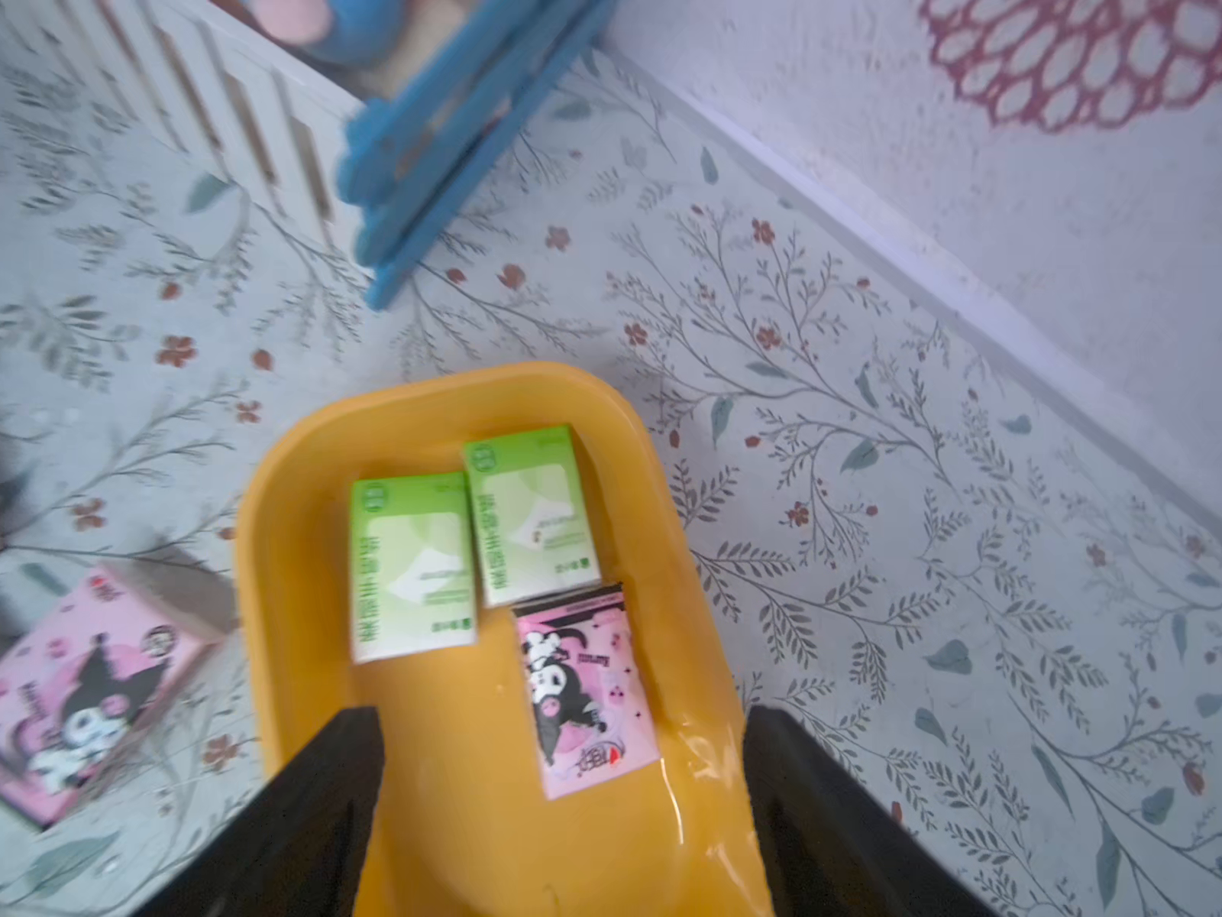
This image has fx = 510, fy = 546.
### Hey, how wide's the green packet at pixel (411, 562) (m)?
0.052 m

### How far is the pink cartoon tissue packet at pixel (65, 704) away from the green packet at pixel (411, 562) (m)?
0.130 m

